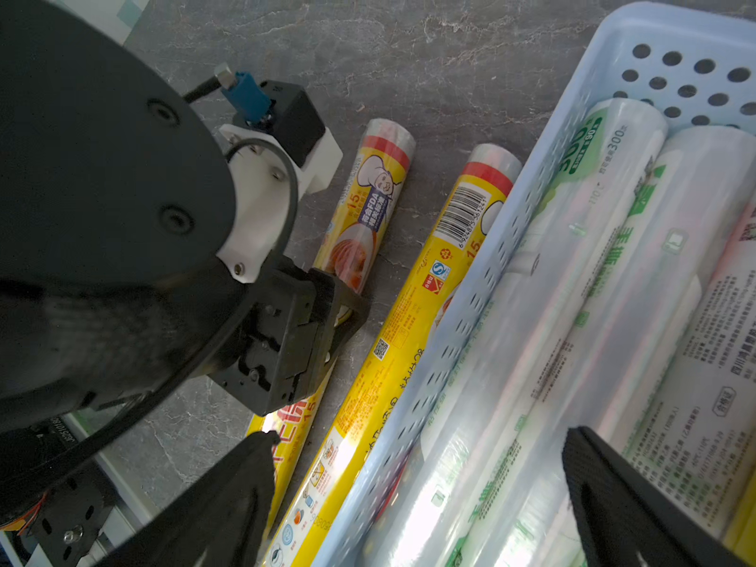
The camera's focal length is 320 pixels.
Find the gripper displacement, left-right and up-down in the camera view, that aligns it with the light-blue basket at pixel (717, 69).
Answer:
14.9 cm right and 10.3 cm up
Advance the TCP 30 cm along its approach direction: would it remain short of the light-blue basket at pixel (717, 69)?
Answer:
No
